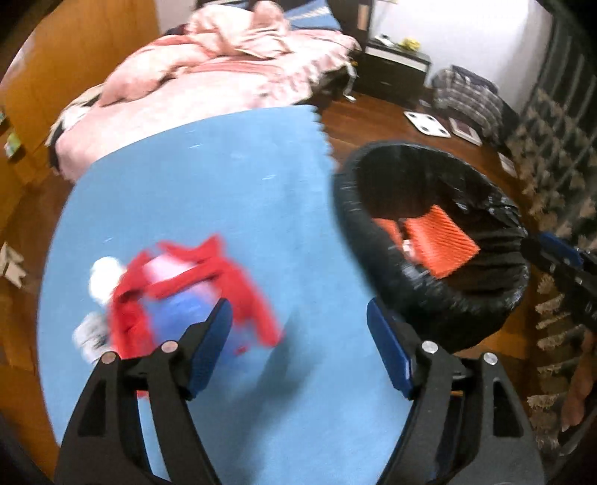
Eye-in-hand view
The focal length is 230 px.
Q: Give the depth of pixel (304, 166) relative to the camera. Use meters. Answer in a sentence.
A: In this image, the depth of pixel (304, 166) is roughly 0.324 meters.
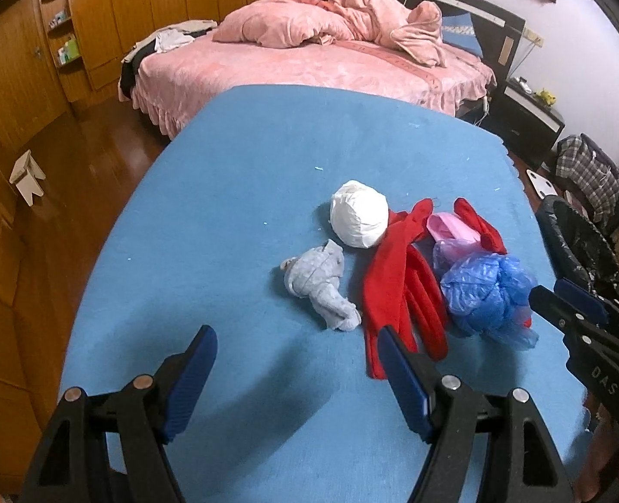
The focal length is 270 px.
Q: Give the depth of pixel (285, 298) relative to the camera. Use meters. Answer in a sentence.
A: In this image, the depth of pixel (285, 298) is roughly 0.213 meters.
